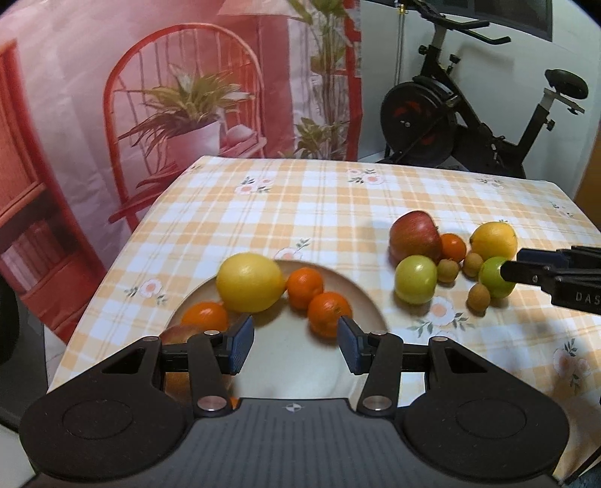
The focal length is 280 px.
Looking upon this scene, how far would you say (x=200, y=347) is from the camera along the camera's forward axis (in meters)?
0.090

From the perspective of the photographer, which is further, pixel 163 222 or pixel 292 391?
pixel 163 222

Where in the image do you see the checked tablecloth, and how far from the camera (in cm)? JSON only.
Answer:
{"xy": [338, 210], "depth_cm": 38.8}

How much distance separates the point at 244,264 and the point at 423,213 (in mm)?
194

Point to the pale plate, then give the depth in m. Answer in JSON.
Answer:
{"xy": [297, 360], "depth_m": 0.227}

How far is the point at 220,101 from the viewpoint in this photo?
1.858ft

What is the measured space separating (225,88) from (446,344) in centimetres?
66.3

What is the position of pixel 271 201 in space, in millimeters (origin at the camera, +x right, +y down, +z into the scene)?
(-33, -78, 414)

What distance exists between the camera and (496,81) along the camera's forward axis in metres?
0.940

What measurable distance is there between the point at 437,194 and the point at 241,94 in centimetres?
50.2

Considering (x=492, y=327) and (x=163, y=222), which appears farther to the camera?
(x=163, y=222)

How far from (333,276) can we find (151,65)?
51.7 centimetres

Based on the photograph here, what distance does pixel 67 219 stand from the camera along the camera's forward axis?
0.408 m

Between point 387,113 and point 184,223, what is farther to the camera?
point 387,113

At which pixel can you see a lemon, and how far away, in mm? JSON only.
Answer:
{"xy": [250, 287], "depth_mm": 236}

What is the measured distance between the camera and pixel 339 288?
10.40 inches

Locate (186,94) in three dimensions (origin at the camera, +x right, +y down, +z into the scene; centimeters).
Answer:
(-22.9, -33.9, 49.5)

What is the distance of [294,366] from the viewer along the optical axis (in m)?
0.223

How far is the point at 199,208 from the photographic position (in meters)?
0.413

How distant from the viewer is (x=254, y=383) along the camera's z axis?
212mm
